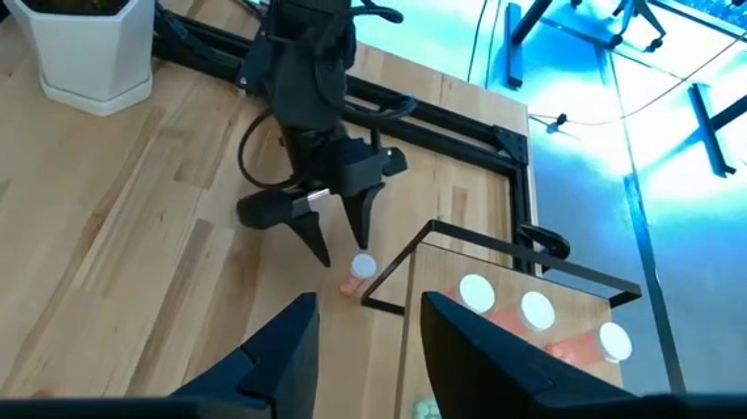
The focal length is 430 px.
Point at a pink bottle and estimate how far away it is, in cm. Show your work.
Location: (527, 318)
Opposite edges: (515, 303), (531, 332)
Apparent size = sqrt((531 - 515)^2 + (332 - 303)^2) = 33 px
Real size ≈ 2.2 cm
Distance = focal length * real size / apparent size = 430 * 2.2 / 33 = 28.7 cm
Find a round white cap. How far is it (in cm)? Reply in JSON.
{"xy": [613, 339], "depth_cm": 30.0}
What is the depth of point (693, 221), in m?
2.194
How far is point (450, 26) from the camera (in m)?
2.421
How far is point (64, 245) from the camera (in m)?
0.428
